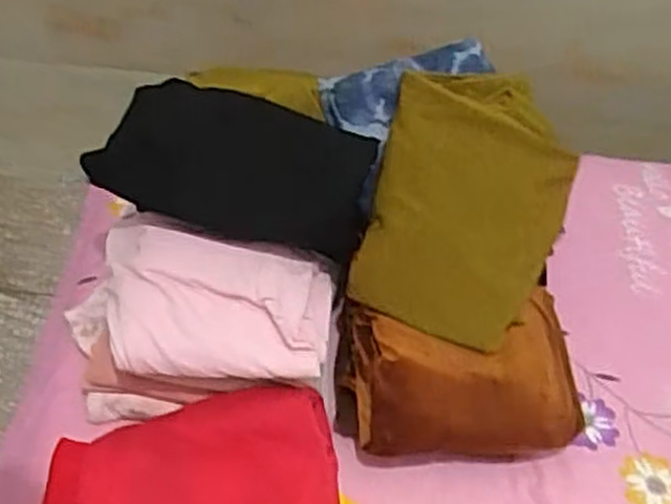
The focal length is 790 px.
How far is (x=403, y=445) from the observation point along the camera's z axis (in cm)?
76.4

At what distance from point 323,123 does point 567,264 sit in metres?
0.351

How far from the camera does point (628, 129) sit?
4.732 feet

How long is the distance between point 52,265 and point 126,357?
0.838 meters

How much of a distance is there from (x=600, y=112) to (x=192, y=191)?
897 mm

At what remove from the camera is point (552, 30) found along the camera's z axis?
128.4 centimetres

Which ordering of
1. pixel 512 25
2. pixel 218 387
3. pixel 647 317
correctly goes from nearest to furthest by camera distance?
1. pixel 218 387
2. pixel 647 317
3. pixel 512 25

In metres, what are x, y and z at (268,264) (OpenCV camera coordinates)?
(-0.065, 0.012, 0.770)

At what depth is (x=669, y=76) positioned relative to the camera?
131.4cm

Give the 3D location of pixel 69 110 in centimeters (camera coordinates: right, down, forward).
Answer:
(-51.9, -27.6, 153.0)

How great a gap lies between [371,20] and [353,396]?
0.746 m

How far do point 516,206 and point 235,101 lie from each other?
0.288 m

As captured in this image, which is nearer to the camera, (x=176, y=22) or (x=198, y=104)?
(x=198, y=104)

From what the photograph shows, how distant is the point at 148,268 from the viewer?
2.525ft

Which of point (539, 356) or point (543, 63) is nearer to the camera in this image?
point (539, 356)

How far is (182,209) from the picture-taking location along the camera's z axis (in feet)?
2.575

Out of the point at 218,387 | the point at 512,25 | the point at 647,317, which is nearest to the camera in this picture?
the point at 218,387

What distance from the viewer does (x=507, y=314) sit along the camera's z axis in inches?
30.55

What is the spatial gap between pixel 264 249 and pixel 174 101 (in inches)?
6.71

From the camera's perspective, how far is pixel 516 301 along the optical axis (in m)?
0.777

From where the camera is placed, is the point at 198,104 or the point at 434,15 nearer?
the point at 198,104

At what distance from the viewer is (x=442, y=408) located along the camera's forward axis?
2.474 ft

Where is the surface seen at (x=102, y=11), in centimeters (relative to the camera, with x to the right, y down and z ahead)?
(-39.0, -40.2, 131.0)
